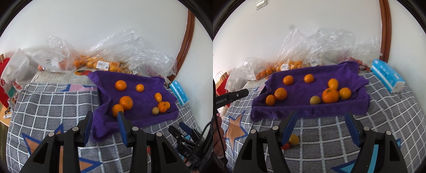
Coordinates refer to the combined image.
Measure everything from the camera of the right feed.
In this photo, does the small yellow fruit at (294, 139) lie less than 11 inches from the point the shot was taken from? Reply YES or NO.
YES.
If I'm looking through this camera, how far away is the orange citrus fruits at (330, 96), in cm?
19.9 centimeters.
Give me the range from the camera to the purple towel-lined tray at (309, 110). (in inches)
7.1 inches.
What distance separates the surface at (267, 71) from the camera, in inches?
15.6 inches.
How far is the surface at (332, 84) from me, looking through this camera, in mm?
246 millimeters.
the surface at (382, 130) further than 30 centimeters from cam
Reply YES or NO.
NO.
